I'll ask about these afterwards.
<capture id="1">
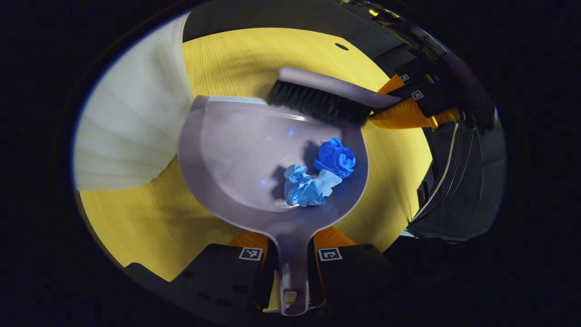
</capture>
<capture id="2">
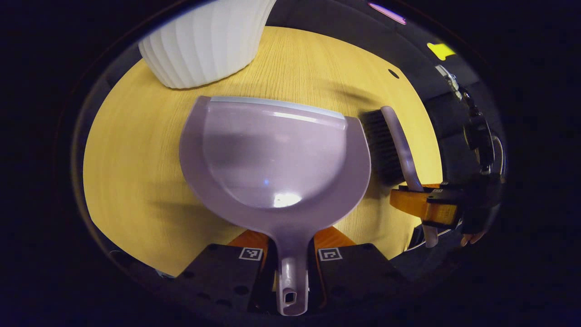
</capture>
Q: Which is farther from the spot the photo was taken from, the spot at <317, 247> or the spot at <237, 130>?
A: The spot at <237, 130>, it's more distant.
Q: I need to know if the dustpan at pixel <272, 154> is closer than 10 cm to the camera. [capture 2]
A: no
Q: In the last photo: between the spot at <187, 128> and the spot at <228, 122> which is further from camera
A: It's the spot at <228, 122>.
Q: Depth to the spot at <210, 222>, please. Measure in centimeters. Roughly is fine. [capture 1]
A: 14 cm or so.
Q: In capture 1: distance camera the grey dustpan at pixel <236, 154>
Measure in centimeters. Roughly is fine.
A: It's about 14 cm away.
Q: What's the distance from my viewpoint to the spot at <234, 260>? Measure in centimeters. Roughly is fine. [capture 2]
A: That's 6 cm.
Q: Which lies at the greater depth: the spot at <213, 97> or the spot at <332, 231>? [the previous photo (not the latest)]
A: It would be the spot at <213, 97>.
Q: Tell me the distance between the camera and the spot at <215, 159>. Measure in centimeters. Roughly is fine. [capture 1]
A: Roughly 13 cm from the viewpoint.
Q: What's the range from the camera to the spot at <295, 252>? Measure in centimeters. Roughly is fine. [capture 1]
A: 9 cm.
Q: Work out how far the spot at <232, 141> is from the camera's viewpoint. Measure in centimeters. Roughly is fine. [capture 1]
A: I'd say 14 cm.
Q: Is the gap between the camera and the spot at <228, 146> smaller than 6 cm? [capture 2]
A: no
